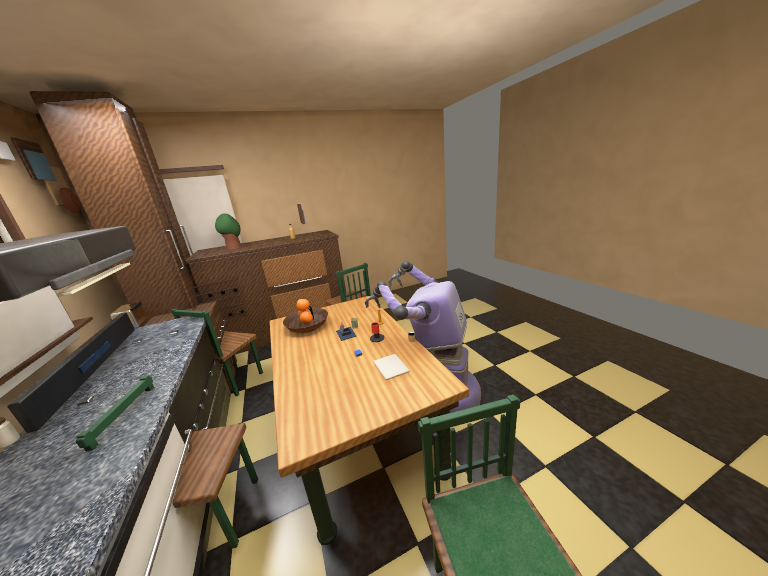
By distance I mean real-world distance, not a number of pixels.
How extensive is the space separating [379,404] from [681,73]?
495.4 centimetres

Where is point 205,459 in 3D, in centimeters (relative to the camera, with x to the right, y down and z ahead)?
(-105.5, 101.3, 162.8)

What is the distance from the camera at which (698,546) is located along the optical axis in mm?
1427

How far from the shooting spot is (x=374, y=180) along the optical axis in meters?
4.57

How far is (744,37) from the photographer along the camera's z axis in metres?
2.75

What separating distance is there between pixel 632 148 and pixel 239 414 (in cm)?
579.7

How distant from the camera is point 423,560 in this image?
1.49 m

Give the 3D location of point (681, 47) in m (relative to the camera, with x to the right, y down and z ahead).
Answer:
(3.393, -2.743, 3.143)

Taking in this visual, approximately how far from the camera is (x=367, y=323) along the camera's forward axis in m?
2.45

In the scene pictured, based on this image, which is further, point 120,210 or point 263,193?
point 263,193

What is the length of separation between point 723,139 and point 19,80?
22.036 ft

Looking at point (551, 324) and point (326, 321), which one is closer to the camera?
point (326, 321)

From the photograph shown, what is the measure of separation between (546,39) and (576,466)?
11.661 ft

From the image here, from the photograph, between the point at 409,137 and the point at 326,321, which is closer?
the point at 326,321

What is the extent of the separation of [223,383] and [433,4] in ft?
11.53

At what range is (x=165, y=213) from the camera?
117.84 inches

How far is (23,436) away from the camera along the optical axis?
140.0 cm

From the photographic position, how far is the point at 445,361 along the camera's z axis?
2273 millimetres

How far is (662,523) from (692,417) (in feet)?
3.48

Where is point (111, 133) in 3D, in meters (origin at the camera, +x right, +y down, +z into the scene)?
(-2.419, -1.372, 2.447)

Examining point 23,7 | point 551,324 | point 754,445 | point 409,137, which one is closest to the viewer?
point 23,7

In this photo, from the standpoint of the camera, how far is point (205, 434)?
5.920ft

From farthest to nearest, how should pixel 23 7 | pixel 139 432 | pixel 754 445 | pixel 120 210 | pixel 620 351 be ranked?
1. pixel 620 351
2. pixel 120 210
3. pixel 754 445
4. pixel 23 7
5. pixel 139 432
